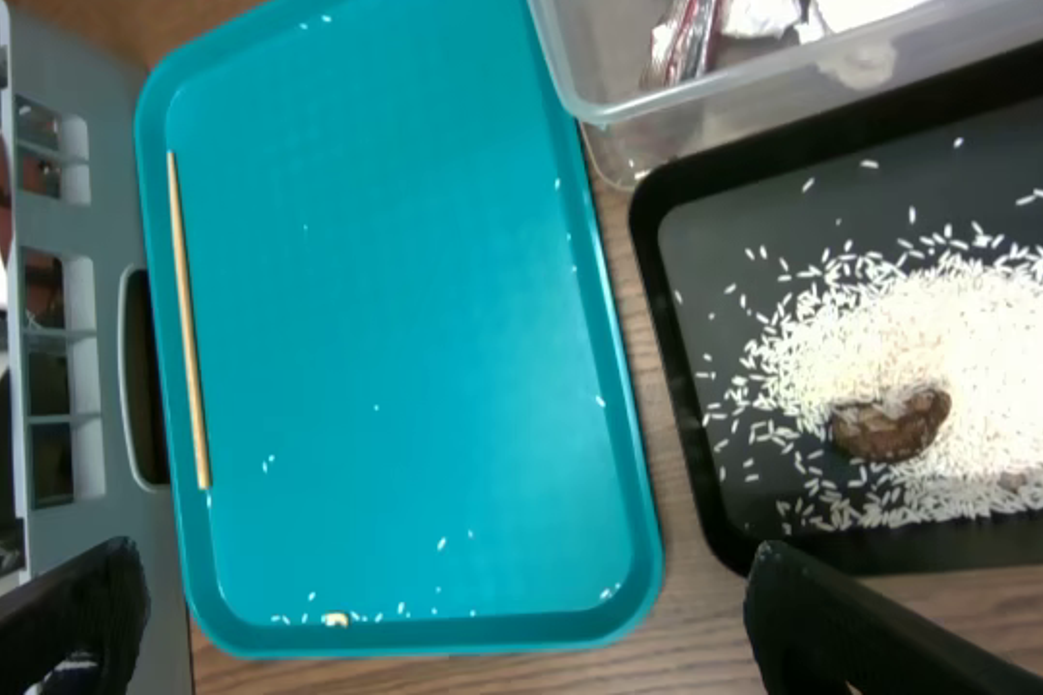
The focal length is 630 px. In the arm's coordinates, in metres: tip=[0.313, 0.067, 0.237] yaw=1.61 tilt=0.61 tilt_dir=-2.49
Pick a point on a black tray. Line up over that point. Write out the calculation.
Black tray: pixel (993, 103)
Spot straight below the gripper: (621, 440)
Offset right in the image ≈ 0.153 m
Offset up in the image ≈ 0.147 m
Image right, in the arm's axes = (cos(yaw), sin(yaw)) = (cos(1.61), sin(1.61)) = (-0.039, 0.999)
Image up, in the arm's axes = (-sin(yaw), cos(yaw)) = (-0.999, -0.039)
Move = offset right × image right + offset up × image up = 0.153 × (-0.039, 0.999) + 0.147 × (-0.999, -0.039) = (-0.153, 0.147) m
New position = tip + move = (0.313, 0.067) + (-0.153, 0.147) = (0.160, 0.214) m
Distance to move = √((-0.153)² + 0.147²) = 0.212 m
Lined up to begin with (within 0.02 m)? 0.212 ≥ 0.02, so no
